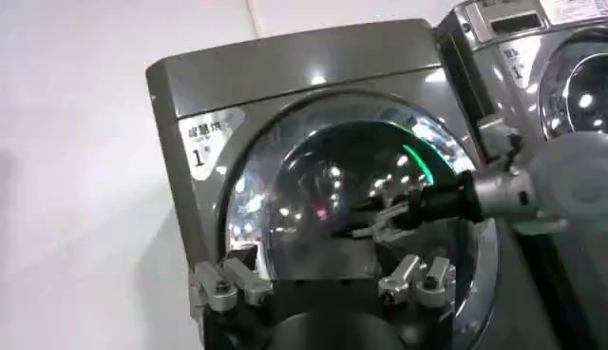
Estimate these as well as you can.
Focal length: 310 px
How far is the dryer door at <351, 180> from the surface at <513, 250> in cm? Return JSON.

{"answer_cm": 43}

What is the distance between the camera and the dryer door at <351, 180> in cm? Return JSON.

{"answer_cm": 62}

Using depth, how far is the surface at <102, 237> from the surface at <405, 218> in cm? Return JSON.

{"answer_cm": 116}

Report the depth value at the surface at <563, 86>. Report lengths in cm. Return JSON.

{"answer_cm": 79}

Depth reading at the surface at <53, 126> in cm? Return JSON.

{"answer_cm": 121}

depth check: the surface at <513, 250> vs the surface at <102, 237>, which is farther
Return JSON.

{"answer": "surface at <102, 237>"}

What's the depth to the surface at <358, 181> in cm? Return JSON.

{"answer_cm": 62}

